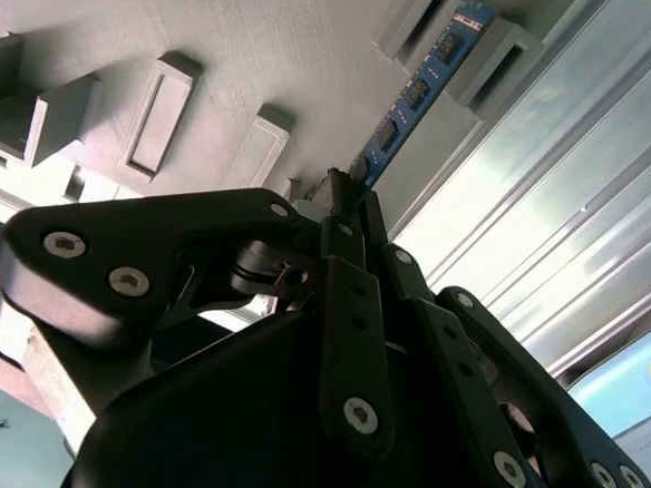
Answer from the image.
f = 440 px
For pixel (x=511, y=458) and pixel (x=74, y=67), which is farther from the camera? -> Pixel (x=74, y=67)
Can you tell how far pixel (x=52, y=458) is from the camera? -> Roughly 1705 mm
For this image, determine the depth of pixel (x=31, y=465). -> Roughly 1727 mm
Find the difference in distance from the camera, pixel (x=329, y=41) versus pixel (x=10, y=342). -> Roughly 110 mm
